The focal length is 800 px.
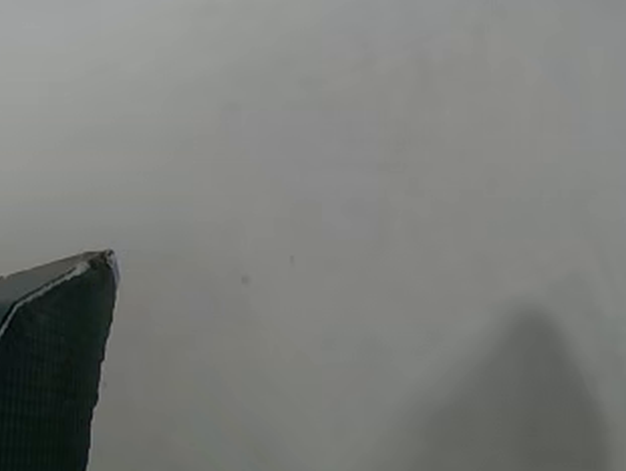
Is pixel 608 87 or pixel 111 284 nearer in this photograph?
pixel 111 284

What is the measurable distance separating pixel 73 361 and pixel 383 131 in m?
0.07

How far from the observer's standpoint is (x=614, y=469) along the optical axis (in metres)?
0.10

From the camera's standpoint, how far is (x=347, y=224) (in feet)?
0.43

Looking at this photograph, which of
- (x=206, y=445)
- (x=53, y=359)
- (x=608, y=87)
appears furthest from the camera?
(x=608, y=87)

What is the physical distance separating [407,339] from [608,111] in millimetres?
58

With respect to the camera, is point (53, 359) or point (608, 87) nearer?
point (53, 359)

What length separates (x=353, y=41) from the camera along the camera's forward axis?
0.15 metres

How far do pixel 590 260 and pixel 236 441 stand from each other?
0.06 m

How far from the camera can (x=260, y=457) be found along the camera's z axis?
0.354 ft

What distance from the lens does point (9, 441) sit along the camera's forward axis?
7.0 centimetres

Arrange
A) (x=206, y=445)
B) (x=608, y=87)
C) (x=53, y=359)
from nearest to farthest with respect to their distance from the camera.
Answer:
(x=53, y=359), (x=206, y=445), (x=608, y=87)

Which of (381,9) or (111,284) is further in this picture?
(381,9)

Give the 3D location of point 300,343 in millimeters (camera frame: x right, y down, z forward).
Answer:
(-2, 16, 118)

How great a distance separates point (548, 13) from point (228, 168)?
0.07m

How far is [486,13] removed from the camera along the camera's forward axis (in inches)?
6.17

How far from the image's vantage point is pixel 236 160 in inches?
5.45

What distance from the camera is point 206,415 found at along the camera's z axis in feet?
0.36

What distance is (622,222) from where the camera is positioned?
127 mm

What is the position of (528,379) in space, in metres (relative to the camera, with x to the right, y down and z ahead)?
(0.031, 0.020, 0.113)

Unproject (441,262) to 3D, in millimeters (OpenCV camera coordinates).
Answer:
(20, 4, 125)

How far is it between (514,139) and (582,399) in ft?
0.16

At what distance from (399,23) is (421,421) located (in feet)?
0.27
